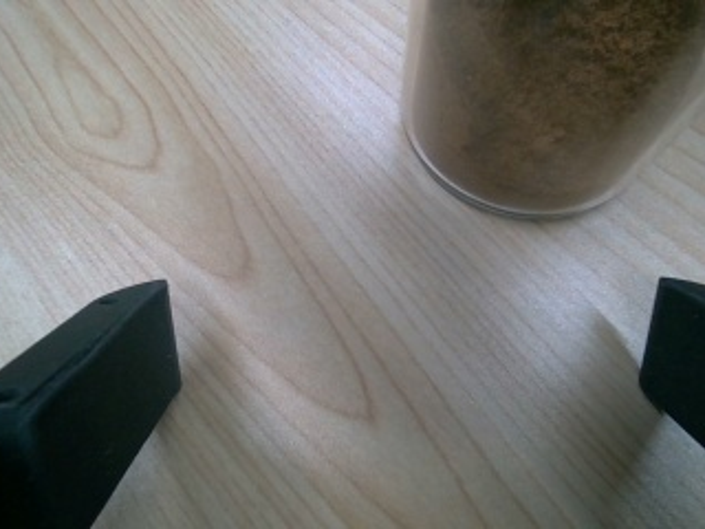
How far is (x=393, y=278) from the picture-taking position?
133 millimetres

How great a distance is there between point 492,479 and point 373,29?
0.145 meters

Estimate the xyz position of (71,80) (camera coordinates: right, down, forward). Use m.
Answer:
(-0.092, -0.060, 0.158)

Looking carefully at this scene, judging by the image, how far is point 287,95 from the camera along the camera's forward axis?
15.5 cm

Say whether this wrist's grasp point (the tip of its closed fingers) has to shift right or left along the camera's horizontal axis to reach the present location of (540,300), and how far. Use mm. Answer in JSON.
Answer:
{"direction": "right", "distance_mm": 40}

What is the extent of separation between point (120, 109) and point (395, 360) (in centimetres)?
11.6

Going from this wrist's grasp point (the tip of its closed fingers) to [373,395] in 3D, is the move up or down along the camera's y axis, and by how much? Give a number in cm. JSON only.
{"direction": "down", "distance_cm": 2.7}

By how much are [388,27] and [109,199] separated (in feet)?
0.353

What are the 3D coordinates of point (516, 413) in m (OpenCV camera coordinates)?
(0.042, 0.038, 0.120)

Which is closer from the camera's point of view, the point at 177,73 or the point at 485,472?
the point at 485,472

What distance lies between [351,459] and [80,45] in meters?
0.160

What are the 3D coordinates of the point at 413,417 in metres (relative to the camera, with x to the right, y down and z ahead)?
(0.015, 0.038, 0.120)

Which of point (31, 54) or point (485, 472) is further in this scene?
point (31, 54)

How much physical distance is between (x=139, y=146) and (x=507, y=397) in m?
0.129

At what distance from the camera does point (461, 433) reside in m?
0.118

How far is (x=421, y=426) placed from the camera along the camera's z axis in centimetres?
11.9

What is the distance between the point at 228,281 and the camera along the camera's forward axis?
0.132 m

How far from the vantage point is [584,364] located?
0.407ft

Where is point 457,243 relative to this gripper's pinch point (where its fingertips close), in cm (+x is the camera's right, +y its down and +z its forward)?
(1.9, -1.2, 2.4)

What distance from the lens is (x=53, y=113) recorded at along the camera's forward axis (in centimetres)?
15.3

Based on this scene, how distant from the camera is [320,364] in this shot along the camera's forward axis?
0.407ft

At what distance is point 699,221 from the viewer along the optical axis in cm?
13.9

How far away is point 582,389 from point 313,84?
121 millimetres

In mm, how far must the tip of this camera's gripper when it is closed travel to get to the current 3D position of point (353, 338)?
22
